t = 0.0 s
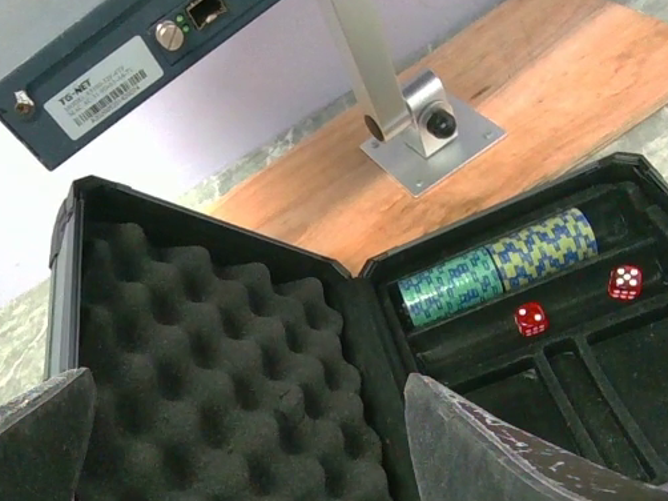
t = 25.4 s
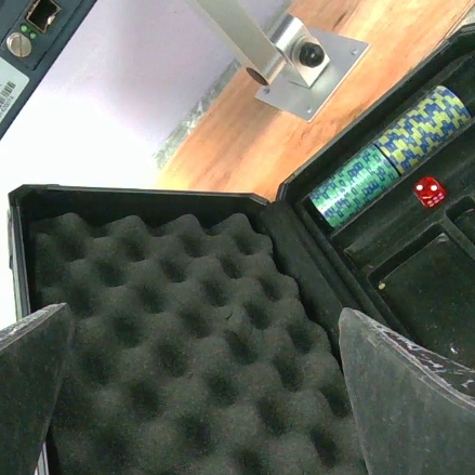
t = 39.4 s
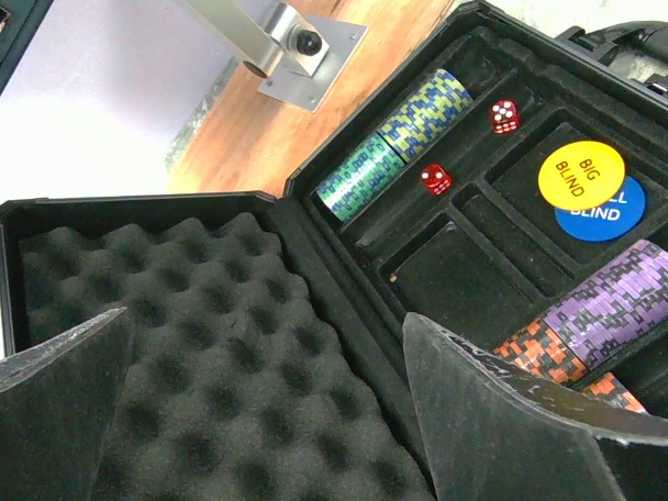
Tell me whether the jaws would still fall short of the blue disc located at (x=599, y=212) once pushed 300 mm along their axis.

no

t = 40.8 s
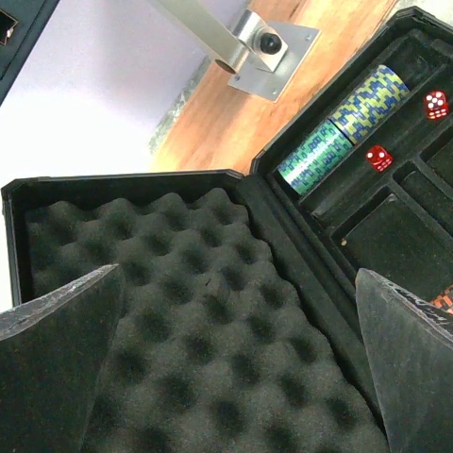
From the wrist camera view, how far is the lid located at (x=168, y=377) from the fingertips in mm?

Estimated at 138 mm.

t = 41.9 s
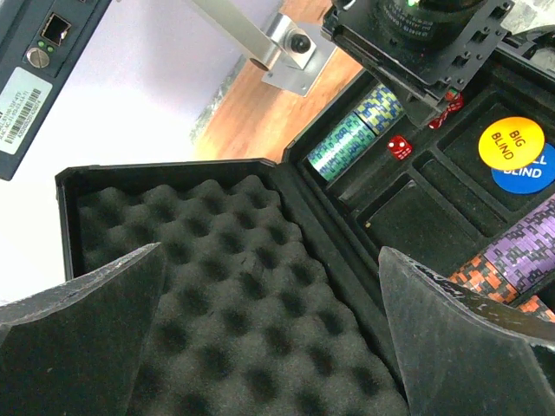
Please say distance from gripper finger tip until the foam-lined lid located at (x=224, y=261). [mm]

Estimated at 179 mm.

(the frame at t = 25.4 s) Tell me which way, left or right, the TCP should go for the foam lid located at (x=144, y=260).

Left for the foam lid located at (x=144, y=260).

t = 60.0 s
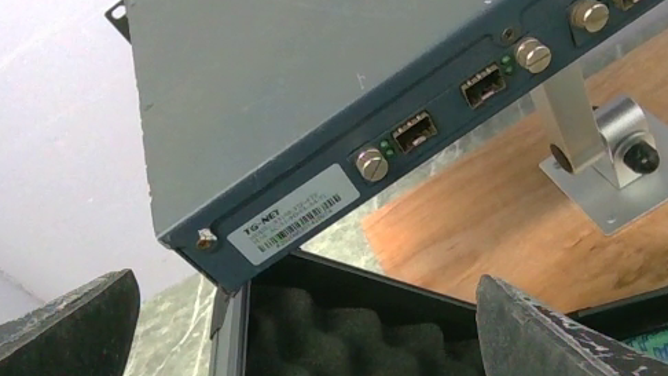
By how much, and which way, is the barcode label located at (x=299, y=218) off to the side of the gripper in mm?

Should be 6 mm to the left.

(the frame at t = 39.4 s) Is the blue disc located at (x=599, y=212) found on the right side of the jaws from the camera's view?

yes

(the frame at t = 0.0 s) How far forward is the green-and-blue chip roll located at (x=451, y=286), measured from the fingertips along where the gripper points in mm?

199 mm from the fingertips.

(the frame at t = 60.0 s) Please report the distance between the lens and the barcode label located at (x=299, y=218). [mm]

The depth is 227 mm.

